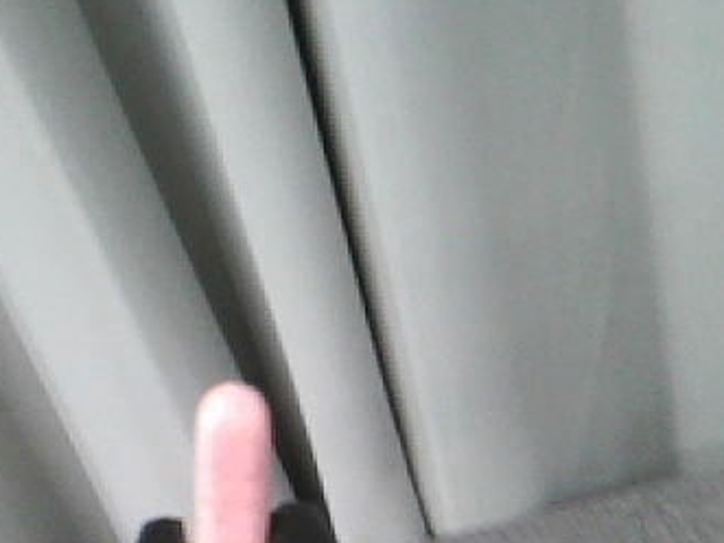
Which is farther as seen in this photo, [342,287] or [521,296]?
[521,296]

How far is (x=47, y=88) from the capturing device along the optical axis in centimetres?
37.3

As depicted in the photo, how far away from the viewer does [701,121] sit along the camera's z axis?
437 millimetres

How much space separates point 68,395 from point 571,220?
0.221 m

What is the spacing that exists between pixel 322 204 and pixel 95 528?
221mm

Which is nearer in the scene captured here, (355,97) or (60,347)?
(355,97)

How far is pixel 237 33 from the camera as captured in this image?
0.363 m

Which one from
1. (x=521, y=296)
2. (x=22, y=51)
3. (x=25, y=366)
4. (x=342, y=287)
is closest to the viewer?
(x=22, y=51)

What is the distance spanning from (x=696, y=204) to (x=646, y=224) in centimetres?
2.0

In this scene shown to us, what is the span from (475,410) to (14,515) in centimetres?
22.0

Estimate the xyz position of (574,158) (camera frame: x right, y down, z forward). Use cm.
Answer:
(8.1, -4.4, 43.6)

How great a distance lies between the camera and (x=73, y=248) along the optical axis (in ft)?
1.306

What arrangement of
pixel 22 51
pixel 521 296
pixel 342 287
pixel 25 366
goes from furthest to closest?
1. pixel 25 366
2. pixel 521 296
3. pixel 342 287
4. pixel 22 51

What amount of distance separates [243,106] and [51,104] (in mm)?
69

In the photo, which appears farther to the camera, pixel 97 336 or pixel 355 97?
pixel 97 336

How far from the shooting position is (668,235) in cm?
46.8

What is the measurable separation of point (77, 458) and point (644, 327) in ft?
0.848

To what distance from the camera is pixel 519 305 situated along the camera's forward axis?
1.463 feet

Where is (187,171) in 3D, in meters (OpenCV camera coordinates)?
(-0.069, -0.040, 0.423)

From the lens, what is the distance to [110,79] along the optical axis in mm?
395

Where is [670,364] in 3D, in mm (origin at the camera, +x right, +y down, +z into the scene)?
(135, 42, 501)

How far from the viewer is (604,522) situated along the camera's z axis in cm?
47.0

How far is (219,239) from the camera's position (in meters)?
0.435
